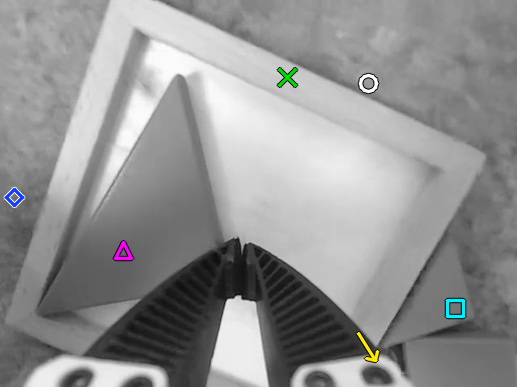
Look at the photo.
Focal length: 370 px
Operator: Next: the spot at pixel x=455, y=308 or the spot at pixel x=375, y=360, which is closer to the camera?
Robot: The spot at pixel x=375, y=360.
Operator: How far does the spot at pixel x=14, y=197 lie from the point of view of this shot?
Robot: 5.3in.
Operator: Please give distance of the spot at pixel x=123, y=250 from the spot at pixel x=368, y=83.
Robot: 4.0in.
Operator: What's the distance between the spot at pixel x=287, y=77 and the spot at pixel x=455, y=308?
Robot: 3.7in.
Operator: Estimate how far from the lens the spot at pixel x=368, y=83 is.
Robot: 4.7in.
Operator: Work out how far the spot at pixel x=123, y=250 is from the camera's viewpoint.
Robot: 5.2in.
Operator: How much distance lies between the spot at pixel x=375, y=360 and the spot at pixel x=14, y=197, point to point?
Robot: 5.2in.
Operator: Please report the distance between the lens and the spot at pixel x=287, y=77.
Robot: 4.5in.
